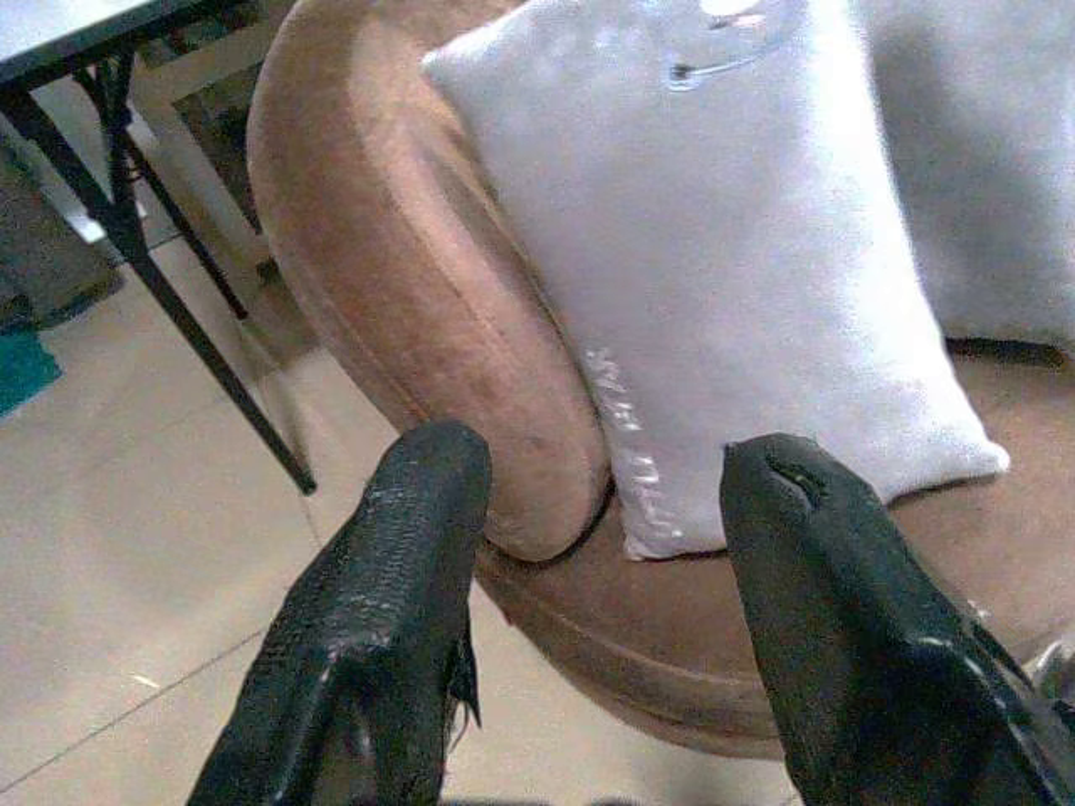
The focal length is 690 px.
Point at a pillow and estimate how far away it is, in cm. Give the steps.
Position in the image: (711, 230)
Edges: (552, 310), (893, 191)
Span in the image = sqrt((893 - 552)**2 + (310 - 191)**2) = 361 px
Real span ~ 24.4 cm
Depth = focal length * real span / span in the image = 690 * 24.4 / 361 = 46.6 cm
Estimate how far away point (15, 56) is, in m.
0.61
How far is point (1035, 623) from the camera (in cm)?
47.3
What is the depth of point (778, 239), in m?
0.44
